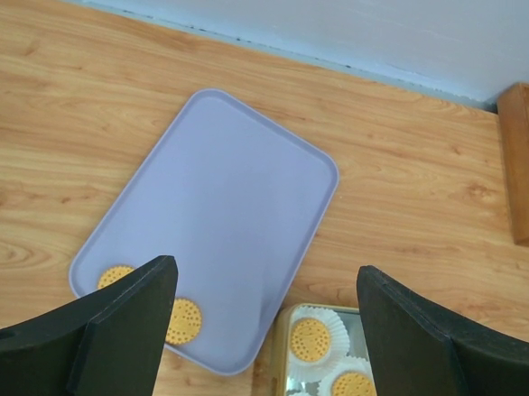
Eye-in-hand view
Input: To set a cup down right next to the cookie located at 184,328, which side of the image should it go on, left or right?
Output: left
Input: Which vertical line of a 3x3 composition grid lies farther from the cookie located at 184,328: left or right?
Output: right
